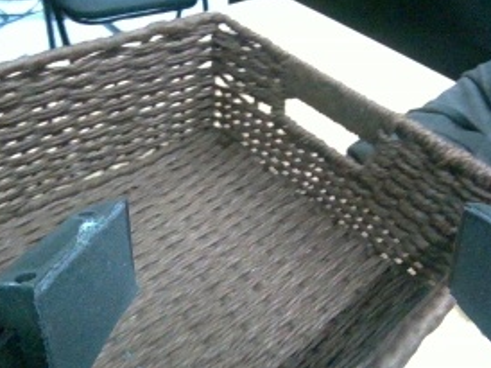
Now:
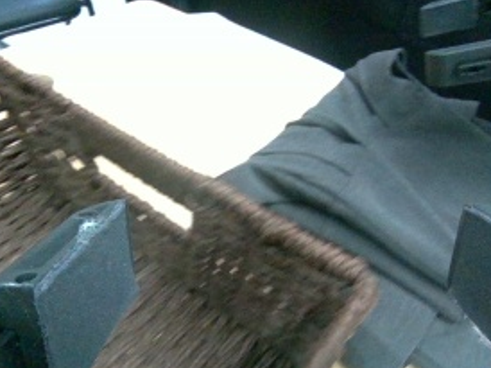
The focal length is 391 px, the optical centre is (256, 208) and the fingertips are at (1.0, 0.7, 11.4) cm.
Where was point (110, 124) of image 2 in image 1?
[321, 72]
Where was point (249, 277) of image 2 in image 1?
[412, 200]
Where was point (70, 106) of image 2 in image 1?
[289, 57]
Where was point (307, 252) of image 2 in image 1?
[480, 173]
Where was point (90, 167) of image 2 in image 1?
[278, 109]
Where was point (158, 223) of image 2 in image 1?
[331, 158]
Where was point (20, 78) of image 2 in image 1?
[248, 33]
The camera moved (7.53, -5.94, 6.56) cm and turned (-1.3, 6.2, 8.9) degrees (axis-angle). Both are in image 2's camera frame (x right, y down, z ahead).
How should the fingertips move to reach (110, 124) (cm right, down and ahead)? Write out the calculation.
Same point in image 1: (321, 72)
Lens distortion: small
Without the rotation = (321, 72) rotated by (1.3, -6.2, -8.9) degrees = (256, 58)
Parallax in x = 256 - 110 = 146 px
Pixels from centre = 256 - 256 = 0 px
Depth = (focal length · move right - pixels from centre · move ahead) / parallax = (391 · 7.53 - 0 · 6.56) / 146 = (2944.23 - 0) / 146 = 2944.23 / 146 = 20.2 cm
Right of the camera = (x - centre x) · depth / focal length = (110 - 256) · 20.2 / 391 = -7.5 cm
Down from the camera = (y - centre y) · depth / focal length = (124 - 208) · 20.2 / 391 = -4.3 cm
From the fingertips = (right, down, depth) - fingertips = (-7.5, -4.3, 20.2) - (1.0, 0.7, 11.4) = (-8.5, -5.0, 8.8) cm
Would the fingertips close on that exact spot? no
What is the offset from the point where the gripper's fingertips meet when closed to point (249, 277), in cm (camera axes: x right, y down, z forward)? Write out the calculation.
Same point in image 1: (412, 200)
Lens distortion: small
Without the rotation = (412, 200) rotated by (1.3, -6.2, -8.9) degrees = (362, 172)
Parallax in x = 362 - 249 = 113 px
Pixels from centre = 362 - 256 = 106 px
Depth = (focal length · move right - pixels from centre · move ahead) / parallax = (391 · 7.53 - 106 · 6.56) / 113 = (2944.23 - 695.36) / 113 = 2248.87 / 113 = 19.9 cm
Right of the camera = (x - centre x) · depth / focal length = (249 - 256) · 19.9 / 391 = -0.4 cm
Down from the camera = (y - centre y) · depth / focal length = (277 - 208) · 19.9 / 391 = 3.5 cm
From the fingertips = (right, down, depth) - fingertips = (-0.4, 3.5, 19.9) - (1.0, 0.7, 11.4) = (-1.4, 2.8, 8.5) cm
Would the fingertips close on that exact spot? no
